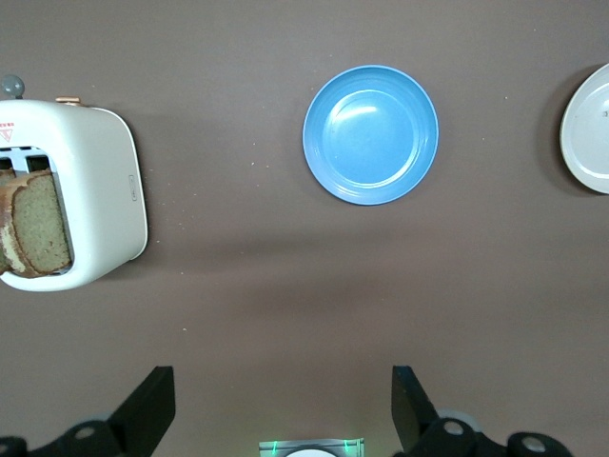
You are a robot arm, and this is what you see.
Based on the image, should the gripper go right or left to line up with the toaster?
Left
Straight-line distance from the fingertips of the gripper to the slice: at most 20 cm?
Nope
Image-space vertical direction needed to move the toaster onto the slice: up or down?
Down
